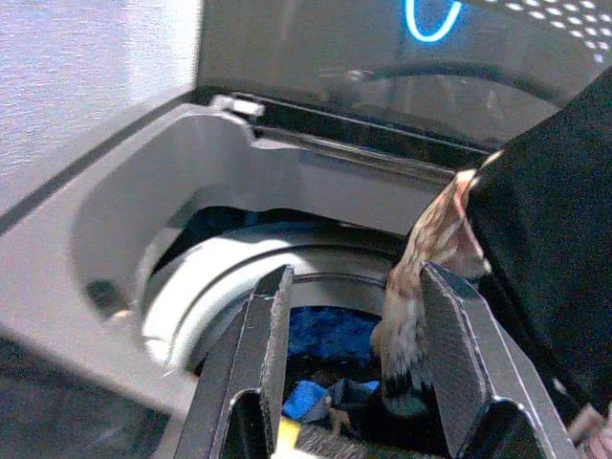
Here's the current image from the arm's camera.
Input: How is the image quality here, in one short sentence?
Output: The image is somewhat soft and blurry, with a dark interior and a bright wall at the upper left.
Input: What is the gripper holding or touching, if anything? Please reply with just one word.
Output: Fabric
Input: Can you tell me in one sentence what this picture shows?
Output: A two-fingered gripper reaches over an open top-loading washing machine with cloth inside it and a dark fabric hanging at the right.
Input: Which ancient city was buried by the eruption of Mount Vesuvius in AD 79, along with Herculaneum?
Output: Pompeii
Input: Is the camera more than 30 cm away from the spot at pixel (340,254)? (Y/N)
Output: Y.
